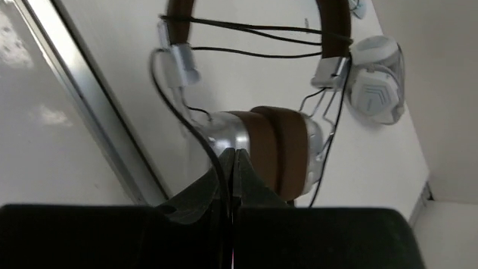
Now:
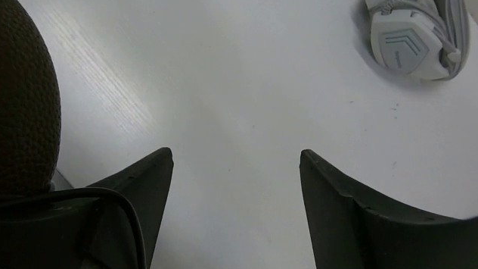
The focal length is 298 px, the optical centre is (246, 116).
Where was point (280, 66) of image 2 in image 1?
[297, 93]
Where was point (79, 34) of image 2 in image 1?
hidden
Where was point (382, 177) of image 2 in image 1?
[346, 188]
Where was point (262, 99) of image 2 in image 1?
hidden
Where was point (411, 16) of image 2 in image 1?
[386, 78]
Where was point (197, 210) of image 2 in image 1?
hidden
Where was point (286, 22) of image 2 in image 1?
[303, 60]
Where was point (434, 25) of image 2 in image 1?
[397, 87]
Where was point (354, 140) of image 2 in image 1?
[333, 158]
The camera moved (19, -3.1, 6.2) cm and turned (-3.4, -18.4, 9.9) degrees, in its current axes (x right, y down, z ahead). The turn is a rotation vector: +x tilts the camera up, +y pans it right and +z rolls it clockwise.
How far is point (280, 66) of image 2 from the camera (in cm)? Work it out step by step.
In image 1: (297, 93)
Lens distortion: small
Without the rotation = (297, 93) rotated by (3.4, 18.4, -9.9) degrees = (398, 53)
Shift in x = 398 - 280 = 118 px
Pixels from centre = 398 - 246 = 152 px
Depth = (focal length * move right - pixels from centre * move ahead) / shift = (298 * 19 - 152 * 6.2) / 118 = (5662 - 942.4) / 118 = 4719.6 / 118 = 40.0 cm
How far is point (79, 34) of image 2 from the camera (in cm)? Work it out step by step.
In image 1: hidden, so can't triangulate
Depth ~ 32.3 cm
